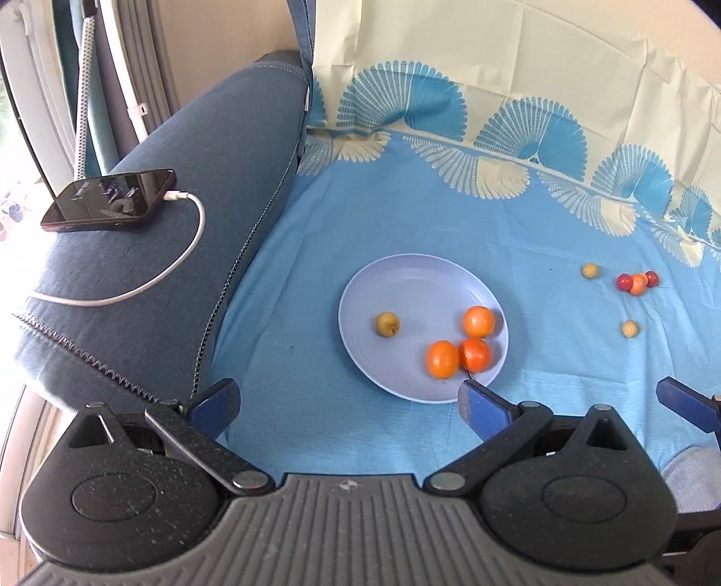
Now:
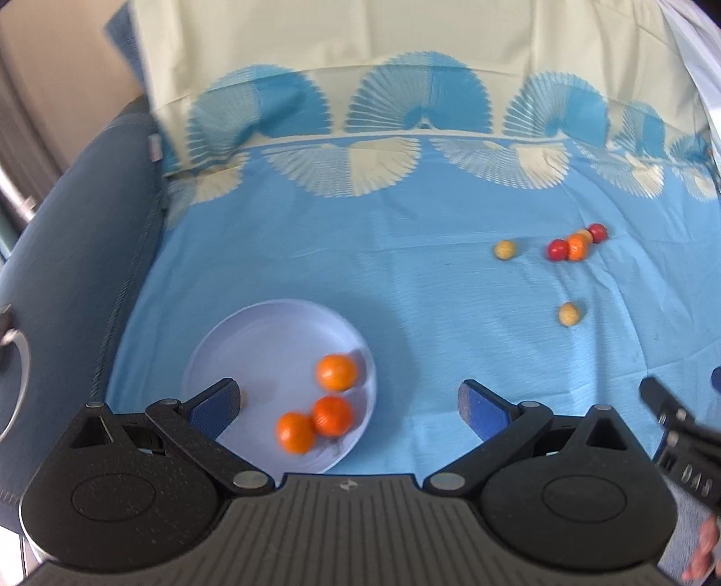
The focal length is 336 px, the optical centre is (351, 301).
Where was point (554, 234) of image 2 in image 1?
[622, 270]
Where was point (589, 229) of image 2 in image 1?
[646, 274]
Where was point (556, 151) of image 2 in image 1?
[629, 210]
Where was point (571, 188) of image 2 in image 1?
[636, 241]
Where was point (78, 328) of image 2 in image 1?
[230, 223]
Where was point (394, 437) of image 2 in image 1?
[512, 384]
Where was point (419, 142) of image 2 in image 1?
[528, 172]
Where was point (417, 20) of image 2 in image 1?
[552, 73]
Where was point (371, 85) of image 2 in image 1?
[504, 113]
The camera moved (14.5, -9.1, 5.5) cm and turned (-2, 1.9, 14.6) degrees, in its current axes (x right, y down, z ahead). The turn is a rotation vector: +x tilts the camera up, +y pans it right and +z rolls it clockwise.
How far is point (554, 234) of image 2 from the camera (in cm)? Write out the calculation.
Match in image 1: (622, 270)
Lens distortion: too large to triangulate
Depth by eye ≈ 40.3 cm
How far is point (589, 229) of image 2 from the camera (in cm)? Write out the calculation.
Match in image 1: (646, 274)
Lens distortion: too large to triangulate
Depth by eye ≈ 38.5 cm
